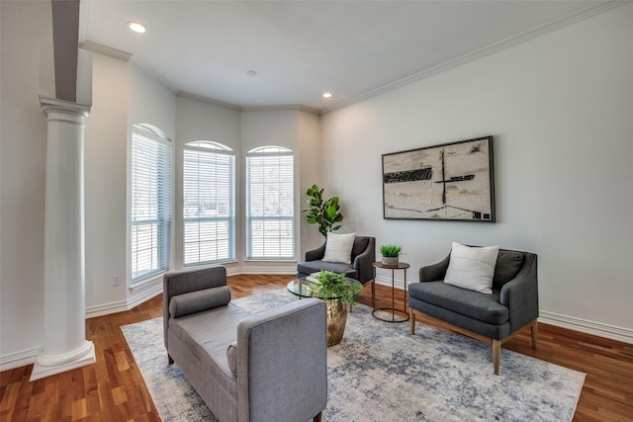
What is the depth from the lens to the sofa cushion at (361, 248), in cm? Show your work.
Edge pixels: (357, 235), (352, 261)
Physical size parallel to the image plane ≈ 39.7 cm
Apparent size = √((357 − 352)² + (261 − 235)²) = 26 px
Focal length ≈ 280 px
Depth = focal length × physical size ÷ apparent size = 280 × 39.7 ÷ 26 = 427.5 cm
